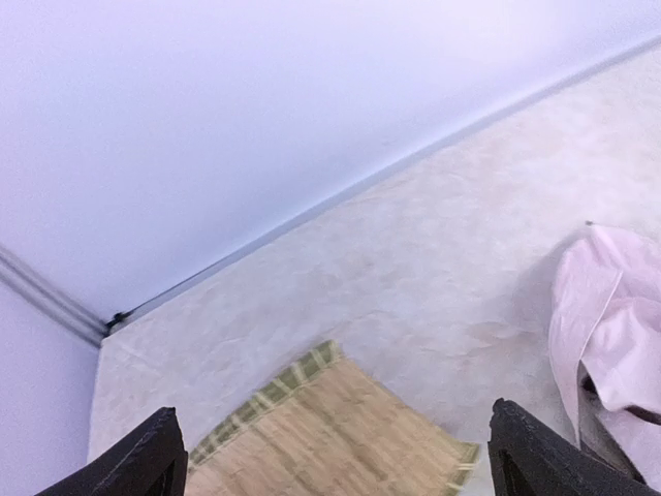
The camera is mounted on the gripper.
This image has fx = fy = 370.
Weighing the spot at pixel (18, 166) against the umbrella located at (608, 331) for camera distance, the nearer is the umbrella located at (608, 331).
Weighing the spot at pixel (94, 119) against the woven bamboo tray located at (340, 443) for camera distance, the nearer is the woven bamboo tray located at (340, 443).
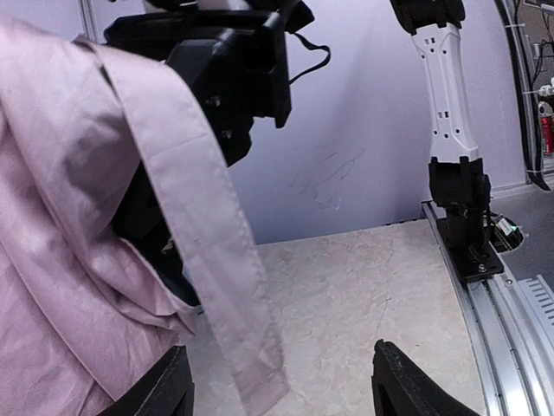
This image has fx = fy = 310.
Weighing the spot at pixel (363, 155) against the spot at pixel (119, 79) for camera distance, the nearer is the spot at pixel (119, 79).
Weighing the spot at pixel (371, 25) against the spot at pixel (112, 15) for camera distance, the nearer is the spot at pixel (371, 25).
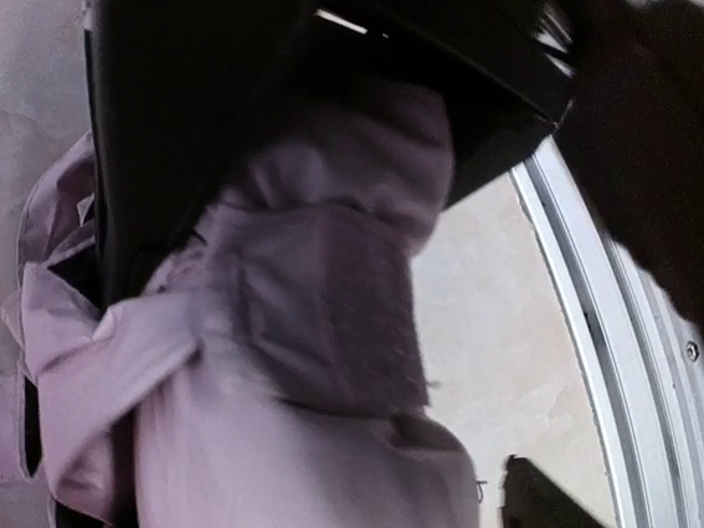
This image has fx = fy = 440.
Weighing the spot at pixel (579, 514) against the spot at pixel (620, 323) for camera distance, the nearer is the spot at pixel (579, 514).
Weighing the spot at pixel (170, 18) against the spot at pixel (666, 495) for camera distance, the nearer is the spot at pixel (170, 18).
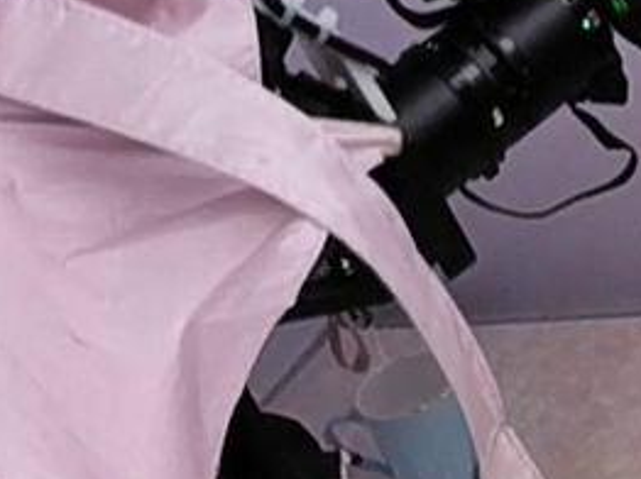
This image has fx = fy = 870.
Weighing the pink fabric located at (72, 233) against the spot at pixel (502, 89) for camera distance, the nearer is the pink fabric located at (72, 233).
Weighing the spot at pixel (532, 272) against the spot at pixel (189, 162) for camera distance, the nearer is the spot at pixel (189, 162).
